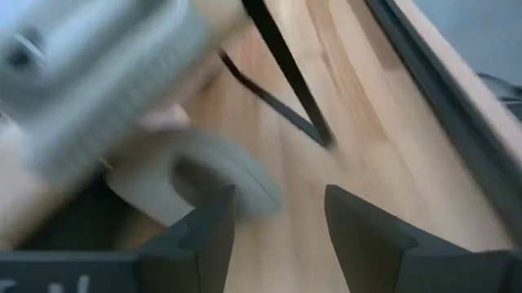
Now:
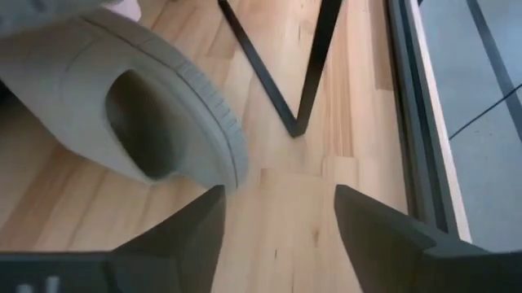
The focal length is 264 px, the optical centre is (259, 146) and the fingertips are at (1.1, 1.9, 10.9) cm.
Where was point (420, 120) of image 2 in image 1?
[440, 89]
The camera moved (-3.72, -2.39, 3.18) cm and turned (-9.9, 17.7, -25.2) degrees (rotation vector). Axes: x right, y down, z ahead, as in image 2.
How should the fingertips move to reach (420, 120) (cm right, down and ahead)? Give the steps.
In image 1: (440, 89)
Lens distortion: small
With the camera's turn undone = (440, 89) rotated by (9.9, -17.7, 25.2) degrees = (358, 110)
Parallax in x = 358 - 420 = -62 px
Pixels from centre = 358 - 259 = 99 px
Depth = (focal length · move right - pixels from centre · move ahead) / parallax = (264 · (-3.72) - 99 · 3.18) / (-62) = (-982.08 - 314.82) / (-62) = -1296.9 / (-62) = 20.9 cm
Right of the camera = (x - centre x) · depth / focal length = (420 - 259) · 20.9 / 264 = 12.7 cm
Down from the camera = (y - centre y) · depth / focal length = (120 - 146) · 20.9 / 264 = -2.1 cm
From the fingertips = (right, down, depth) - fingertips = (12.7, -2.1, 20.9) - (1.1, 1.9, 10.9) = (11.6, -4.0, 10.0) cm
If I closed now, would that point be between the fingertips? no
